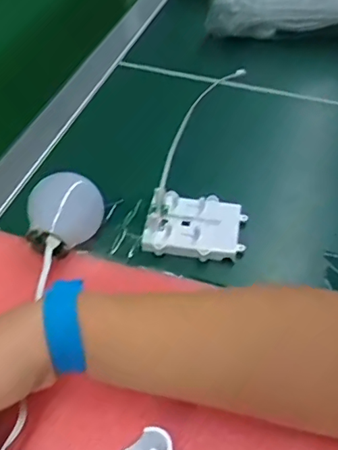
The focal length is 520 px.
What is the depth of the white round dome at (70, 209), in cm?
43.2
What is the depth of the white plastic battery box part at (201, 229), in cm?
45.7
